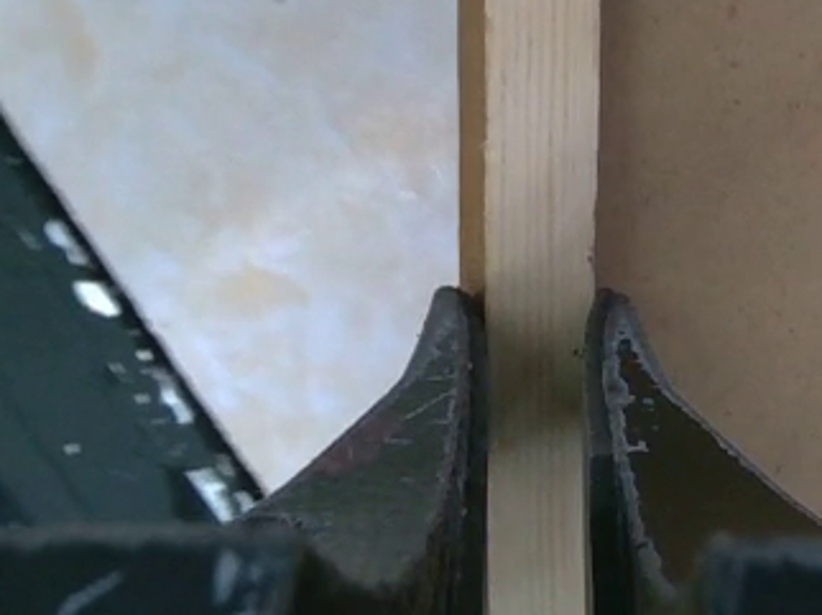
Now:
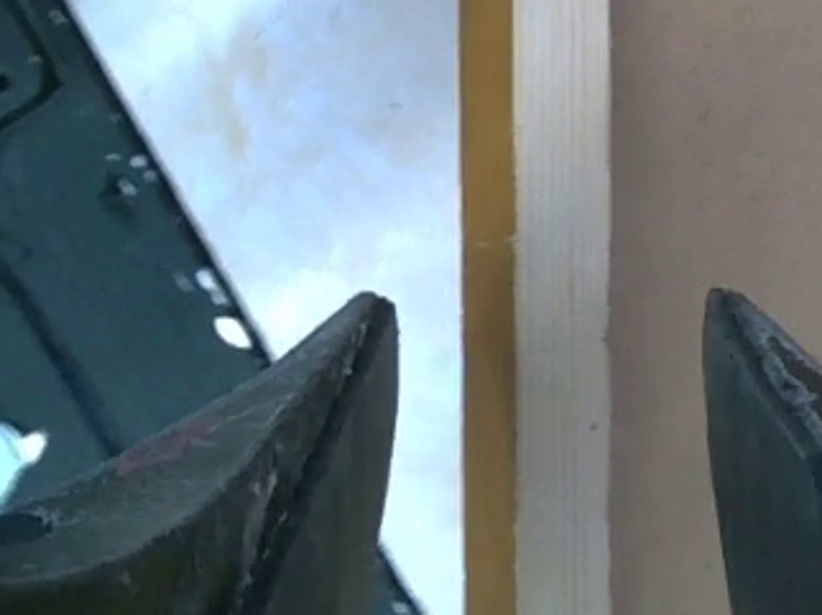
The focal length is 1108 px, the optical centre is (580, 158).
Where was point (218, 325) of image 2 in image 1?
[79, 291]
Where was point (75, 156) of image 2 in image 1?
out of view
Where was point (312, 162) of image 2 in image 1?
[178, 78]
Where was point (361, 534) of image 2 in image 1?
on the gripper
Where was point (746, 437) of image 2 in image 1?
on the gripper
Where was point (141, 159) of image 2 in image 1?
out of view
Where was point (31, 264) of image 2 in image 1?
out of view
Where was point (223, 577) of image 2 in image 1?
on the gripper
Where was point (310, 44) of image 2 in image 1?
out of view
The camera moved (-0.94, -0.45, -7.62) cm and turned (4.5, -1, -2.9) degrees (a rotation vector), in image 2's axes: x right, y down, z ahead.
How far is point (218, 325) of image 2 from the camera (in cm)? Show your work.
In image 1: (79, 291)
Lens distortion: small
With the camera's turn undone = (79, 291) rotated by (-4.5, 1, 2.9) degrees = (88, 354)
Shift in x = 88 - 218 = -130 px
Pixels from centre = 88 - 580 = -492 px
Depth = (focal length · move right - pixels from centre · move ahead) / shift = (1108 · (-0.94) - (-492) · (-7.62)) / (-130) = (-1041.52 - 3749.04) / (-130) = -4790.56 / (-130) = 36.9 cm
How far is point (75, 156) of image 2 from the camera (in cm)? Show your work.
In image 1: out of view, so can't triangulate
Depth by eye ≈ 36.4 cm
